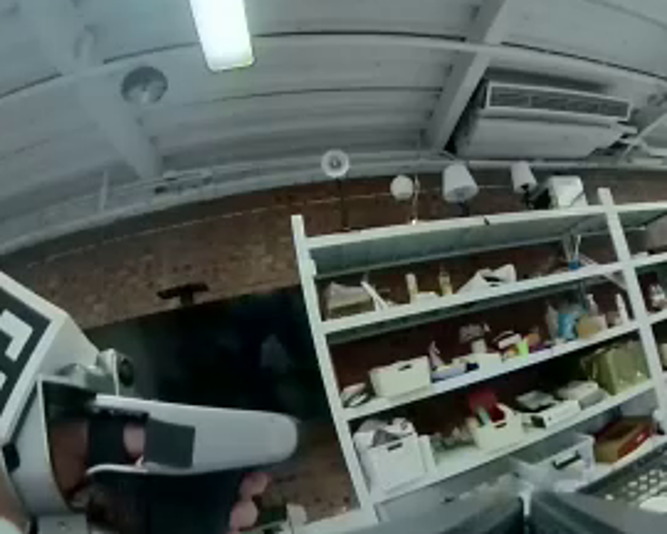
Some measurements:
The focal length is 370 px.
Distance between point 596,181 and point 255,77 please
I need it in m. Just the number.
2.93
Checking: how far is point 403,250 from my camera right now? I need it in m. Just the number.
2.34
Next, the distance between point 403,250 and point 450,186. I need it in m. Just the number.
0.49
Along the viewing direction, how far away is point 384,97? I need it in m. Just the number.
2.56
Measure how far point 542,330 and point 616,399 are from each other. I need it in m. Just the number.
0.82
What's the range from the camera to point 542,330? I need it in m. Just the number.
2.42
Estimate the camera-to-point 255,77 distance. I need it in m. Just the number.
2.32
